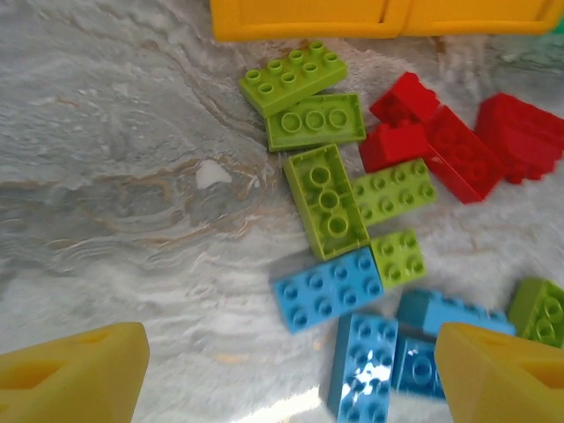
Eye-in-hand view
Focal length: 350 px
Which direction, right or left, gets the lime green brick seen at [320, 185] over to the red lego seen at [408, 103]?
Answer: right
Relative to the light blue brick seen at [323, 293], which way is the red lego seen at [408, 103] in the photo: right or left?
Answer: right
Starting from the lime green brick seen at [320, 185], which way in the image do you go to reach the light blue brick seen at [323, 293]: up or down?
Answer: down
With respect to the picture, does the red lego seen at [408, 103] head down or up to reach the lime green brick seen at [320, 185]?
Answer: down
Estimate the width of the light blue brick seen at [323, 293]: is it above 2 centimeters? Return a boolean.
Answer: true
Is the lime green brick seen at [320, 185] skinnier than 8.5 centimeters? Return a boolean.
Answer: true
